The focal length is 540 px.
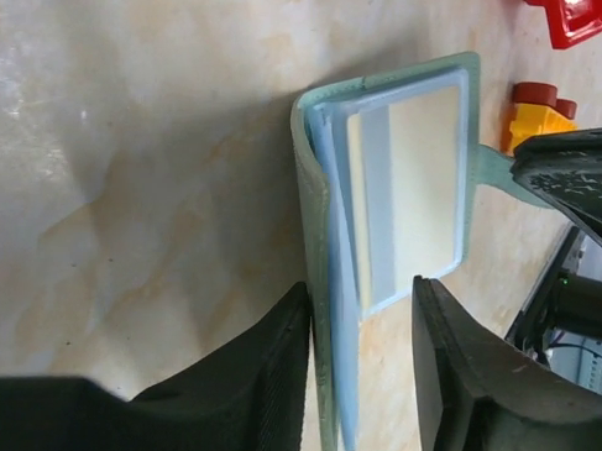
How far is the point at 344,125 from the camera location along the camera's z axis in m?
0.157

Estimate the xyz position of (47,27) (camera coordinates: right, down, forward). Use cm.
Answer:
(-5.1, -4.1, 11.6)

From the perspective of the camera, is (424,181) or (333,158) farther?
(424,181)

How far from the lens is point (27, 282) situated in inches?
4.93

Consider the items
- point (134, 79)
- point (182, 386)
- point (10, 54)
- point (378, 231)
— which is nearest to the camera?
point (182, 386)

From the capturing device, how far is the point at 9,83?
11.3 cm

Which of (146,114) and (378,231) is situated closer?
(146,114)

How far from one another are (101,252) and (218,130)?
4.6 centimetres

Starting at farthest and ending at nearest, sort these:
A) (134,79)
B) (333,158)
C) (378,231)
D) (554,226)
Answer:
(554,226)
(378,231)
(333,158)
(134,79)

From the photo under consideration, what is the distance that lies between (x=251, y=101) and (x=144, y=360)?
0.263 feet

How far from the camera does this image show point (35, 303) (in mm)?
127

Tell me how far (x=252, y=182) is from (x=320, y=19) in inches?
2.35

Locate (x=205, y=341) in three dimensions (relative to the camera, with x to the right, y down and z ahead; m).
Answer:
(-0.029, 0.036, 0.172)

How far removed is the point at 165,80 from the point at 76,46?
0.023 meters

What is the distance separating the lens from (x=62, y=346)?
0.135m

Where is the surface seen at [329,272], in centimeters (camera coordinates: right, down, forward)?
(0.8, 1.3, 14.8)

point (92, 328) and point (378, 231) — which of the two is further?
point (378, 231)

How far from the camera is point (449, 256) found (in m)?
0.225

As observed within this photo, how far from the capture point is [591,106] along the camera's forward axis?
544 millimetres

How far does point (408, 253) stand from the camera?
0.657 ft

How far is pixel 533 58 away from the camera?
0.356m

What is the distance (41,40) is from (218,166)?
56 mm
